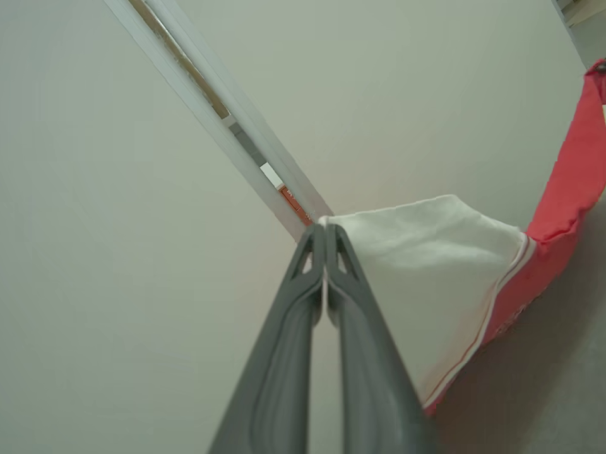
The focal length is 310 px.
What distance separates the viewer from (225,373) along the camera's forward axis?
0.503 meters

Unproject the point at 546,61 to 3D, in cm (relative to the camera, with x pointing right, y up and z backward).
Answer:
(66.0, 44.8, -77.3)

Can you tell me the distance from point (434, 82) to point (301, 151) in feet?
1.163

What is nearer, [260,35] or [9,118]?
[9,118]

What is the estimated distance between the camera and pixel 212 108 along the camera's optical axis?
1.683ft

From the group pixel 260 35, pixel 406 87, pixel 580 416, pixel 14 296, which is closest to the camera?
pixel 580 416

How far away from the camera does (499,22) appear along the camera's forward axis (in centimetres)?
72.2

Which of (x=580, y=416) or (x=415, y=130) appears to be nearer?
(x=580, y=416)

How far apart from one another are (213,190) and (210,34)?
0.264 m

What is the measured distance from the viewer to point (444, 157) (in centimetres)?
64.6

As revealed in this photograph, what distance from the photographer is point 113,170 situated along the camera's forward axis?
1.525 ft

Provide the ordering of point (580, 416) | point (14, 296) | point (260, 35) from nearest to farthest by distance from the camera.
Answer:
point (580, 416)
point (14, 296)
point (260, 35)

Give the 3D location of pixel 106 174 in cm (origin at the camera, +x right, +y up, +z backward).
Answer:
(-29.1, 7.9, -46.2)

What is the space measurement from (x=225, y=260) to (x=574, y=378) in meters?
0.444

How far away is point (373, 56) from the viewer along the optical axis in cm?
60.0

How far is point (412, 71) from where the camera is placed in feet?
2.062

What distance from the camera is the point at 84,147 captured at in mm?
454

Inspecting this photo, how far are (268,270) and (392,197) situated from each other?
10.92 inches

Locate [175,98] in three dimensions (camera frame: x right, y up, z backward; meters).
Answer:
(-0.206, 0.209, -0.496)

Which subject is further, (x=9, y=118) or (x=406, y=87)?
(x=406, y=87)

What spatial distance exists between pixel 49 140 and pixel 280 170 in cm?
34.0

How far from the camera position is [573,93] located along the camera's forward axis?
802 millimetres

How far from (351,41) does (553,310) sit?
55.8 centimetres
